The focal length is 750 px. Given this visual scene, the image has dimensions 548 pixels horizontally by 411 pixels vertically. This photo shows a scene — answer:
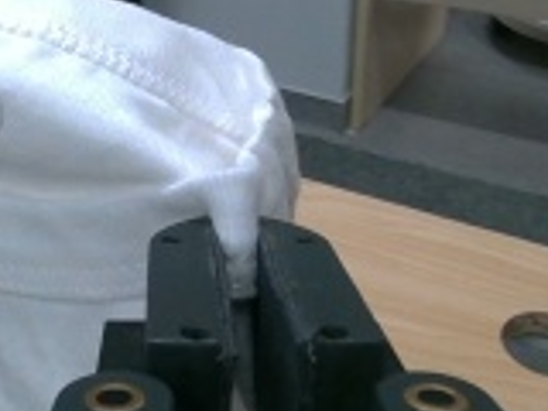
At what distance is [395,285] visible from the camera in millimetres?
462

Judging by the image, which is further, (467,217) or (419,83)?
(419,83)

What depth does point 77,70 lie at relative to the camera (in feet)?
0.34

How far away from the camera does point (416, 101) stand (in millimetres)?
1828

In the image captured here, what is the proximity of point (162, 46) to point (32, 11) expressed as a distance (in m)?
0.02

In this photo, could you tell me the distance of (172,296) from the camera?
82 mm

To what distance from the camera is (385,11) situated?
1652 mm

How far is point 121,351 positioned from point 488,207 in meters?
1.46

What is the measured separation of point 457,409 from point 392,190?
1.48 meters

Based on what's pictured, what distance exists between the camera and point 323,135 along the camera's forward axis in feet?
5.62

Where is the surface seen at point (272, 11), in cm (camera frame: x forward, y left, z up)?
(168.5, 0.9, 42.9)

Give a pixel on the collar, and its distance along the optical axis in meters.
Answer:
(107, 42), 0.106 meters

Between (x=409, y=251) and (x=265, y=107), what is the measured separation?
38.9 centimetres

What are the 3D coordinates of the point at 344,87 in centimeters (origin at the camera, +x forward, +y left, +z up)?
(169.3, -14.8, 26.0)

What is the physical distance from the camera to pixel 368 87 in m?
1.71

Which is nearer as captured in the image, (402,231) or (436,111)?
(402,231)

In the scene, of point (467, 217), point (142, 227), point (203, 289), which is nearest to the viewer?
point (203, 289)

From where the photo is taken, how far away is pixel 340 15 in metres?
1.61
